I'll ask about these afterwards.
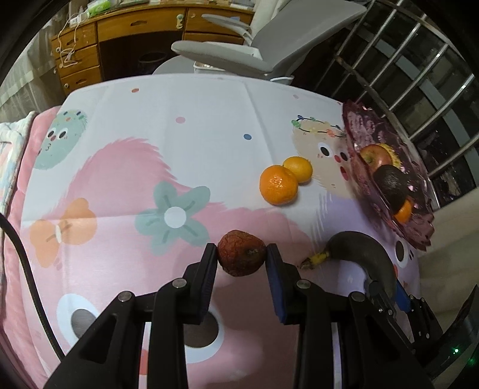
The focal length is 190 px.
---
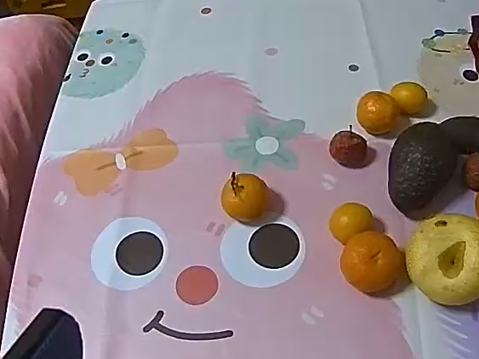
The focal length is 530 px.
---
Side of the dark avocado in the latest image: right.
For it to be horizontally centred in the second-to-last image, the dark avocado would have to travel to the left.
